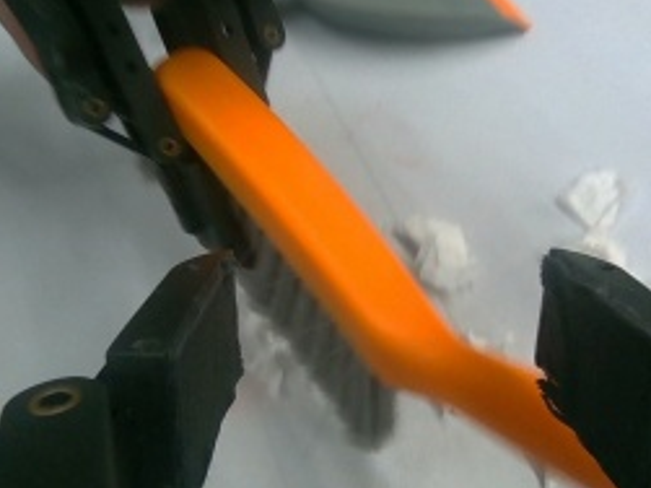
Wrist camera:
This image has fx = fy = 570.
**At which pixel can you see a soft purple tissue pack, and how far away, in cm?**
I don't see a soft purple tissue pack.

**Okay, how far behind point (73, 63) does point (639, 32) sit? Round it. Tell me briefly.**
Approximately 21cm.

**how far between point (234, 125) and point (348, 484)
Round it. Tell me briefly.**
My estimate is 14cm.

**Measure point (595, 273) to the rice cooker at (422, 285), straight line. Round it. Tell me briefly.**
This photo doesn't show any rice cooker.

